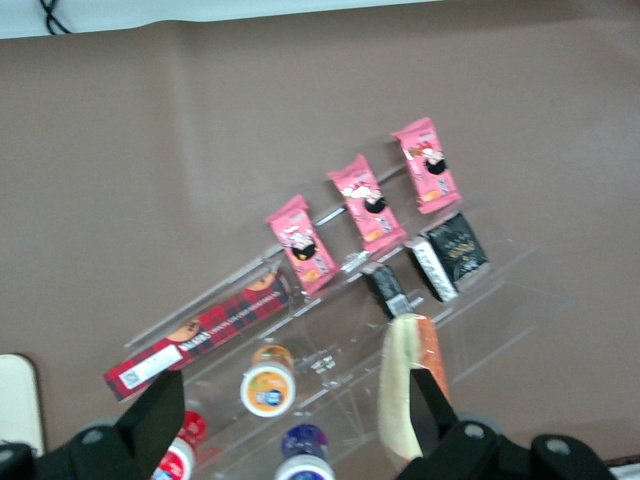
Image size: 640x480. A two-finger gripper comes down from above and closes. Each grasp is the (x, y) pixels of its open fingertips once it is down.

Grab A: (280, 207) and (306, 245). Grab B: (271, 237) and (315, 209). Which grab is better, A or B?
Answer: B

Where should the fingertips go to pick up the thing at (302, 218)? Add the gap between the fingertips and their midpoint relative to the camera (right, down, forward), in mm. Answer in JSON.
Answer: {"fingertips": [[269, 238], [331, 240]], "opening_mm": 86, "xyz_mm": [-33, -2, 535]}

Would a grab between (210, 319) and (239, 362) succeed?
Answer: No

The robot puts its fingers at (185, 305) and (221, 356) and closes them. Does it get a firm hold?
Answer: Yes

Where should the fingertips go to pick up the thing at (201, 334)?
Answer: [[189, 309], [217, 354]]

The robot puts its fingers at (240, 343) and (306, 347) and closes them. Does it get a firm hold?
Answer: No

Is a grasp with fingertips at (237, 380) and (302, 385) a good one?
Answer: Yes

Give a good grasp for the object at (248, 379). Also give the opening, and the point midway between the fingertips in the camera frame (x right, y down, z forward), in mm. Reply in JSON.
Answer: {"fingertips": [[236, 373], [303, 388]], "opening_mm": 77, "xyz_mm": [-61, 158, 432]}

